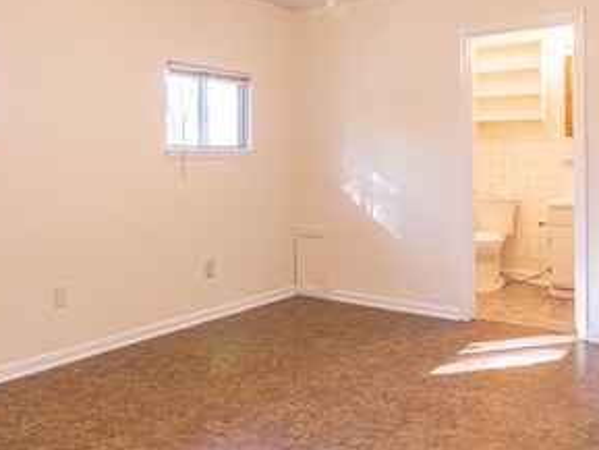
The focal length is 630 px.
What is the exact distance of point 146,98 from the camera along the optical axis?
12.7 ft

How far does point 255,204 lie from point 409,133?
50.0 inches

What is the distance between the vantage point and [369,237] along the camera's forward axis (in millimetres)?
4858

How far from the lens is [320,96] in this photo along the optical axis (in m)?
4.98

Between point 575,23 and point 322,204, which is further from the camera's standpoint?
point 322,204

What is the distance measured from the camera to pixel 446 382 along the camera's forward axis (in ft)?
10.7

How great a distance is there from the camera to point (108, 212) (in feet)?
12.2

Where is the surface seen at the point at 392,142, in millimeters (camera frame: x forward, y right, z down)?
(4640, 682, -630)

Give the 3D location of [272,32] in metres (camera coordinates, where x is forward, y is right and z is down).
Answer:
(4.85, -0.22, -1.55)

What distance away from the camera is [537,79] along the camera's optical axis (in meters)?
5.62

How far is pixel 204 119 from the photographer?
4386mm

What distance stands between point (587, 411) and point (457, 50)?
8.05 feet

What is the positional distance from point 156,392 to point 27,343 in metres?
0.81

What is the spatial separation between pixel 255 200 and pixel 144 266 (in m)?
1.15

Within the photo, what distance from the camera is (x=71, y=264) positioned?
3.53 metres

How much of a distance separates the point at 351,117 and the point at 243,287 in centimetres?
155

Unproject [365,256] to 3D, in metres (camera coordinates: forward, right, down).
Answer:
(4.89, 0.50, 0.22)

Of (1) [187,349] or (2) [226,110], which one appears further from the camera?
(2) [226,110]

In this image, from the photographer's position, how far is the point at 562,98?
560 cm

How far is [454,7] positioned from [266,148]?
1.73 m

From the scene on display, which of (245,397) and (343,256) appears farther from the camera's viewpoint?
(343,256)

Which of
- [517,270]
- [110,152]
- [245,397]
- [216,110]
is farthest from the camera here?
[517,270]

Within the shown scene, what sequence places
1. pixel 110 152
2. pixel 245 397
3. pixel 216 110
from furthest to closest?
pixel 216 110, pixel 110 152, pixel 245 397
